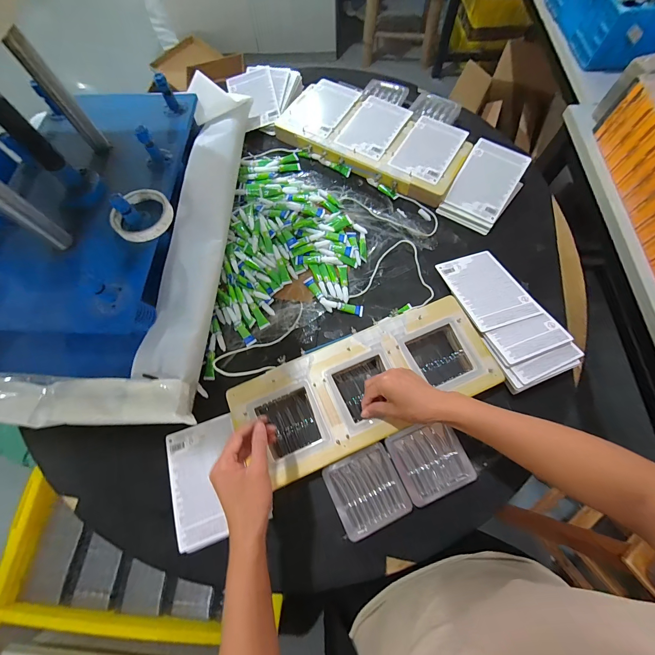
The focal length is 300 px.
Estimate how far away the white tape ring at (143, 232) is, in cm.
47.5
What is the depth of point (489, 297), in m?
0.555
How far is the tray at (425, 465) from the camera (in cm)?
46.0
